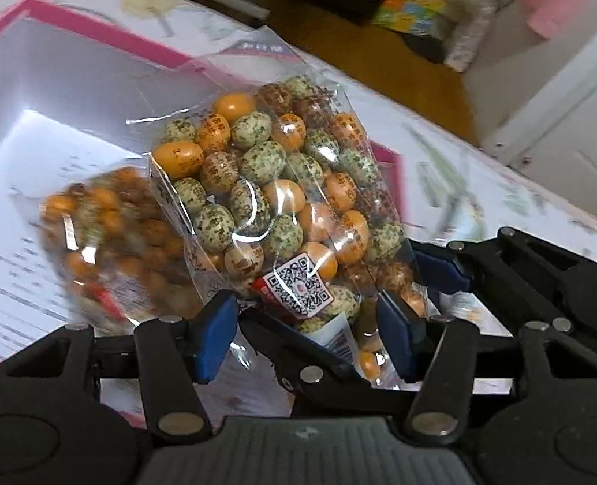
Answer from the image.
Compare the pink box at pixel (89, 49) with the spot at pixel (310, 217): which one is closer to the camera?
The closer one is the spot at pixel (310, 217).
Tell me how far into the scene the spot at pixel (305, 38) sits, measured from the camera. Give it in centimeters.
Close to 128cm.
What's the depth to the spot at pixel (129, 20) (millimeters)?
Depth: 384mm.
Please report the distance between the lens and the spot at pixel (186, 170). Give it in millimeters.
147mm from the camera.
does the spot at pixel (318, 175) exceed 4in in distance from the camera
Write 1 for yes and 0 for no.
1
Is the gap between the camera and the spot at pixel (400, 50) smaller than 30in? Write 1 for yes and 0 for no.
0
